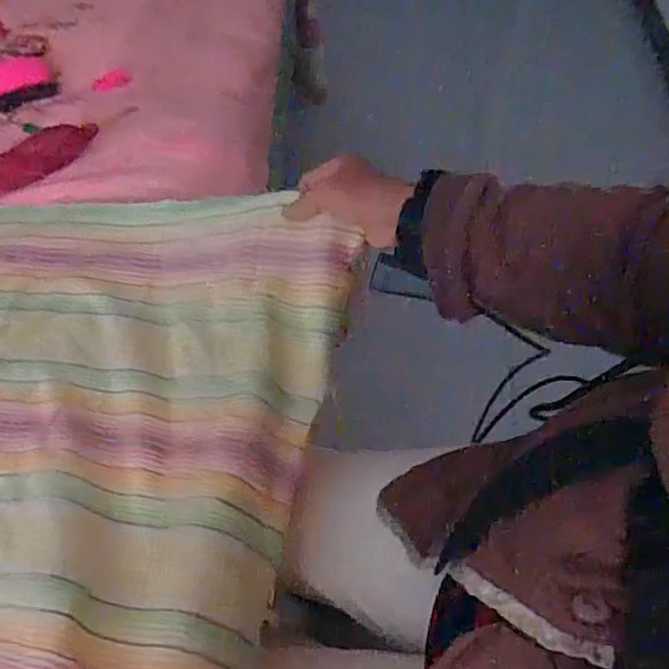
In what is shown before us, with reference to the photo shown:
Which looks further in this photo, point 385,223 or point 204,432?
point 385,223

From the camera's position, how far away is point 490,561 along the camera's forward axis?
0.904ft

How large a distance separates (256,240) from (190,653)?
35.9 centimetres

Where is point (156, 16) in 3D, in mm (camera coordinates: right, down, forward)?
(-341, -597, 1157)

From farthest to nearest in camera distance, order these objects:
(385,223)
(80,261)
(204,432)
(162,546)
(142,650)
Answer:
(80,261) → (385,223) → (204,432) → (162,546) → (142,650)

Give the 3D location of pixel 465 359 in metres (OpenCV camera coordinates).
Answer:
(0.109, 0.023, 0.529)

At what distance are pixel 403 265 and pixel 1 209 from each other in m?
0.48

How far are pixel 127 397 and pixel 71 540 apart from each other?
0.443ft

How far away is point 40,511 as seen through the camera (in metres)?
0.46

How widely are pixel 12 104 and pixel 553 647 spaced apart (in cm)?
93.6

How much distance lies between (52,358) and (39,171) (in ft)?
0.88

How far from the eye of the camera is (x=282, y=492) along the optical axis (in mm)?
470

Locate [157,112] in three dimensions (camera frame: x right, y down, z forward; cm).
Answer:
(-23.2, -28.5, 78.6)

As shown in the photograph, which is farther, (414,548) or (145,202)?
(145,202)

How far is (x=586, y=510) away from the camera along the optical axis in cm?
24.5

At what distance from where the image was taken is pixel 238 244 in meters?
0.59

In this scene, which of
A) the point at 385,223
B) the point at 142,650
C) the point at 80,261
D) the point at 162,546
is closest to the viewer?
the point at 142,650

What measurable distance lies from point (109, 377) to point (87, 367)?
0.03 metres

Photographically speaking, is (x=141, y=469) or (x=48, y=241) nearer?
(x=141, y=469)

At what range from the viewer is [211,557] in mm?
415

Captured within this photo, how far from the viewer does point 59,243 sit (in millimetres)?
654

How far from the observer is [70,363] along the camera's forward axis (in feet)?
1.84

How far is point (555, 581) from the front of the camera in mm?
239
